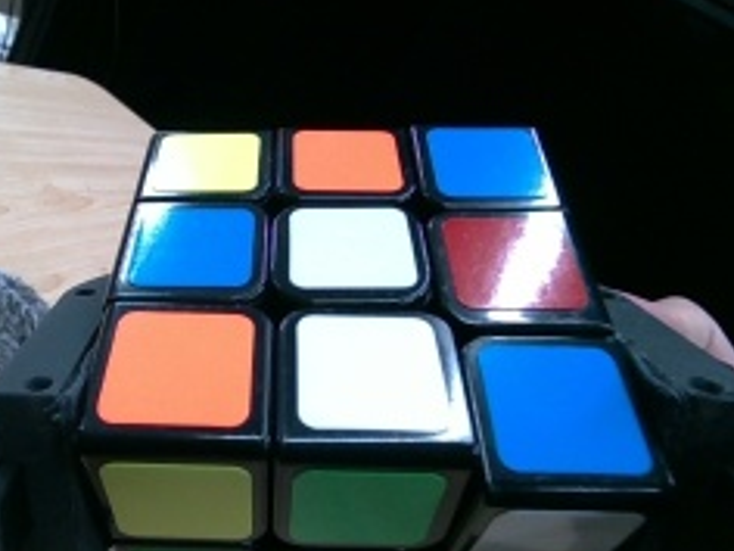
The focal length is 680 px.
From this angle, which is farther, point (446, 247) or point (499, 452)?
point (446, 247)

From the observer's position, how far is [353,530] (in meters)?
0.077

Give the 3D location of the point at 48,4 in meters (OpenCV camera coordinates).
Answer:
(-0.633, -0.539, 1.287)

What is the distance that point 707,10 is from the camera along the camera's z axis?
3.285 feet

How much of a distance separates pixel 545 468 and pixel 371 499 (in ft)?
0.059

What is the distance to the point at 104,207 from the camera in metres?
0.400

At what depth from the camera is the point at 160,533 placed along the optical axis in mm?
78

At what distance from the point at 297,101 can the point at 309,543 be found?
1.249 meters

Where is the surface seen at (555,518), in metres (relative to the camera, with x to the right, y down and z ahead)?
(0.019, 0.025, 0.070)

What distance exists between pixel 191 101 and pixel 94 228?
1.048 metres

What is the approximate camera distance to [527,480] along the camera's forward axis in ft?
0.220

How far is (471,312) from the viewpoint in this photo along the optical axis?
8.1cm

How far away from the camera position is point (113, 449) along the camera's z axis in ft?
0.222

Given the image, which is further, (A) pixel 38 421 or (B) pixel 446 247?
(B) pixel 446 247

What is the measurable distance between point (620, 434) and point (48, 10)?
1490 millimetres

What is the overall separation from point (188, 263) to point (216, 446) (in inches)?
1.04

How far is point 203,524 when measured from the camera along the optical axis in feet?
0.251

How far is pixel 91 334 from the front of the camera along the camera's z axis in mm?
82

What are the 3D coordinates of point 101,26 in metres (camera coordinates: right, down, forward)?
(-0.556, -0.521, 1.369)

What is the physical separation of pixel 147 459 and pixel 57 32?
1483 millimetres
